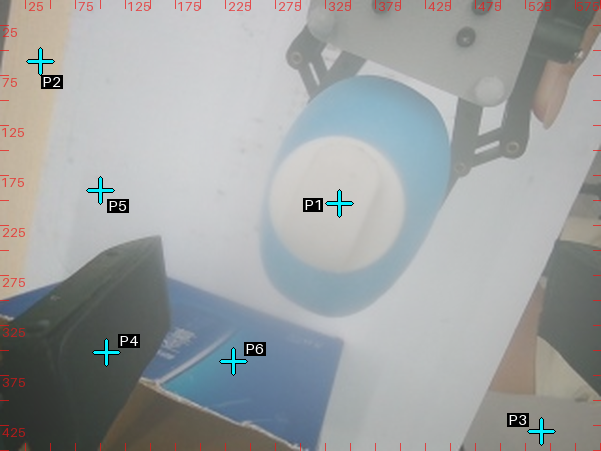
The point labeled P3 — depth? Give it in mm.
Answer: 963
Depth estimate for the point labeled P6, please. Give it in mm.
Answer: 313
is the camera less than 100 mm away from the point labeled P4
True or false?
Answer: True
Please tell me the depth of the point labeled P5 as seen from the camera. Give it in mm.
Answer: 435
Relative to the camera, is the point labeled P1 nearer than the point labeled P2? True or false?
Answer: True
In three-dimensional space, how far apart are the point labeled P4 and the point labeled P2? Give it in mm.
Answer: 468
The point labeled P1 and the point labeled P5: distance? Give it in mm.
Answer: 406
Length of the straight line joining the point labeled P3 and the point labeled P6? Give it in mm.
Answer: 992
